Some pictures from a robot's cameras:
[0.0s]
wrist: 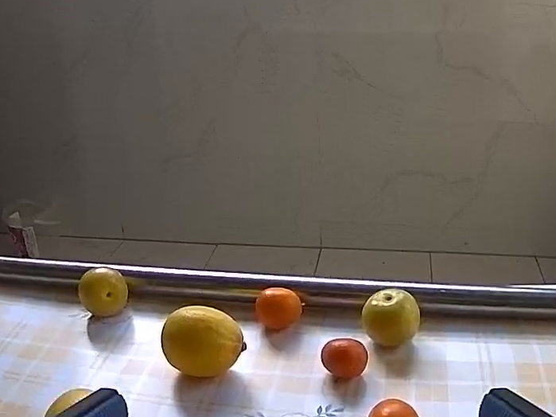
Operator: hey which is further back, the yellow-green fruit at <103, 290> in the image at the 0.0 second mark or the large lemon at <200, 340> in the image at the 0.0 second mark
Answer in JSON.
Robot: {"answer": "yellow-green fruit"}
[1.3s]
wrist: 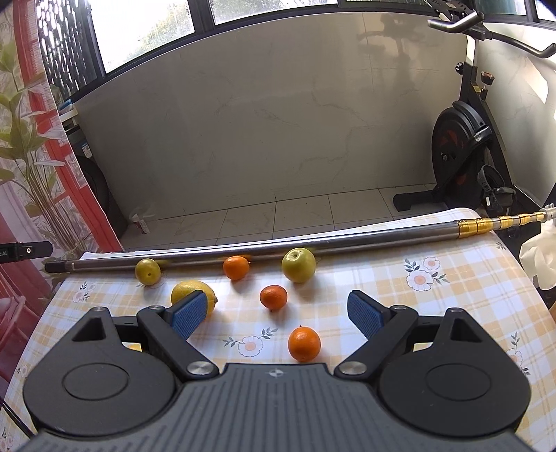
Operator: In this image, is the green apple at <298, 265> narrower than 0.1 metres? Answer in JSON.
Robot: {"answer": true}
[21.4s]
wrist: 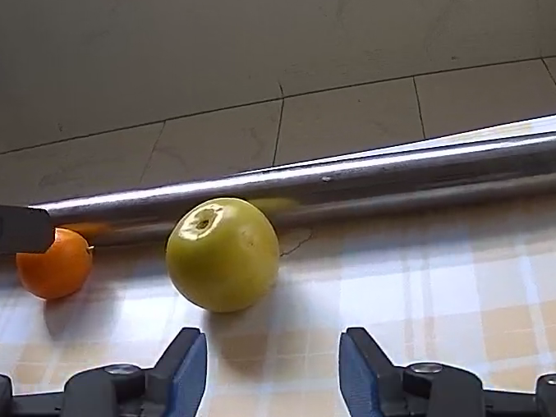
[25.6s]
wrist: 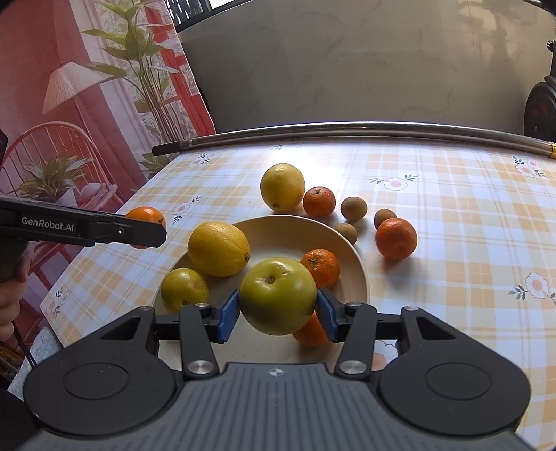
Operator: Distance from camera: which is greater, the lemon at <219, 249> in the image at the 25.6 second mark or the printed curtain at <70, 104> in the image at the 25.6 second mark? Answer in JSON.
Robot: {"answer": "printed curtain"}
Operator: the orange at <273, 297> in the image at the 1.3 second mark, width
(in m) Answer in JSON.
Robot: {"answer_m": 0.034}
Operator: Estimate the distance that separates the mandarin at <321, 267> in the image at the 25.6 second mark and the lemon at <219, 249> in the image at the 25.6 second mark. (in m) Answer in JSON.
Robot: {"answer_m": 0.092}
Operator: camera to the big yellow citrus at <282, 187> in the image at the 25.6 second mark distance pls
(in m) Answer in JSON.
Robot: {"answer_m": 0.289}
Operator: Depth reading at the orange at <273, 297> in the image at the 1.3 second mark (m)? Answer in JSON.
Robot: {"answer_m": 0.318}
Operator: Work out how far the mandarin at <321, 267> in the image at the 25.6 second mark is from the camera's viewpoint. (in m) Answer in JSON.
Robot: {"answer_m": 0.206}
